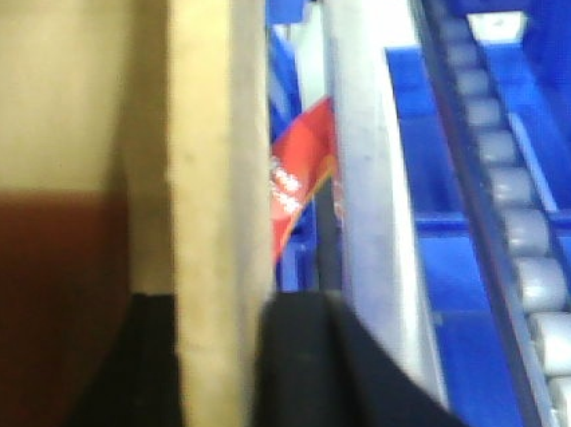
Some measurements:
### Give the pixel coordinates of a roller track.
(x=535, y=285)

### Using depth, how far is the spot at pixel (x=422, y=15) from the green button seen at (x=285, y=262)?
I don't see a green button.

